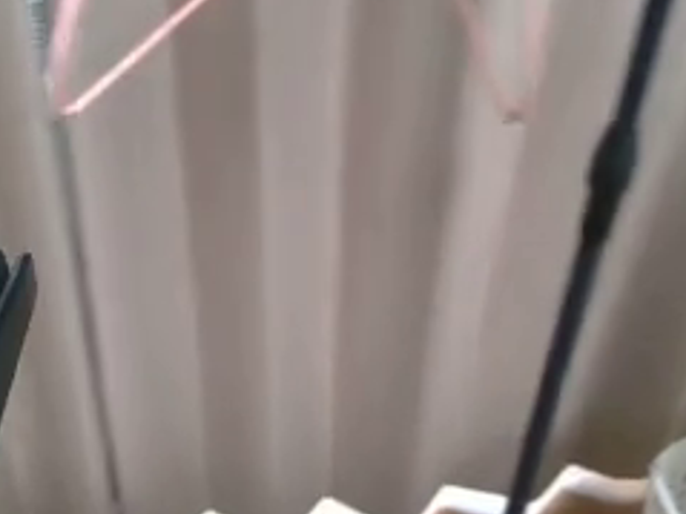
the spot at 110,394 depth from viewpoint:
43 in
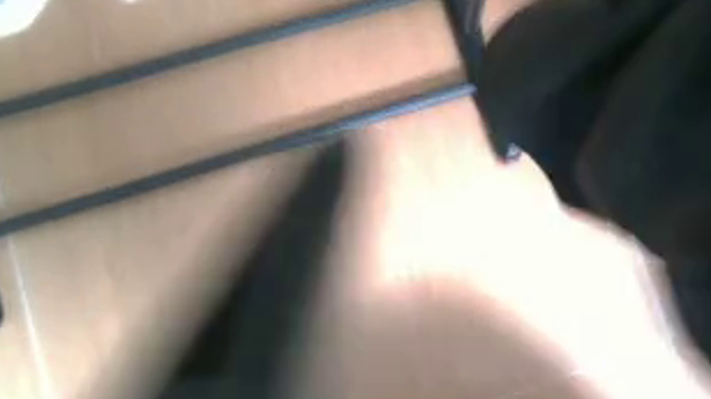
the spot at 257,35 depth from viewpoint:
46 in
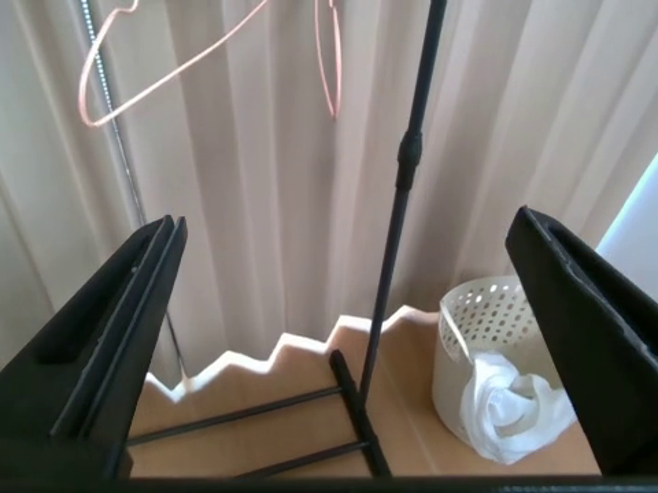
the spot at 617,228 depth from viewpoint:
59 in
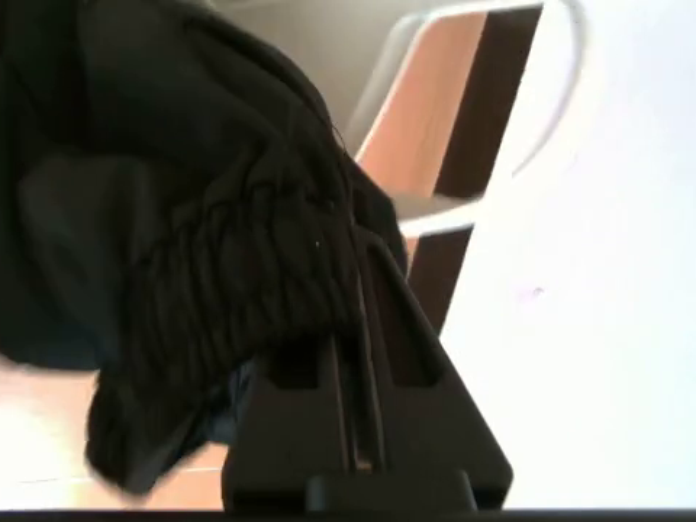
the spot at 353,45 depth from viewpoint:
13 in
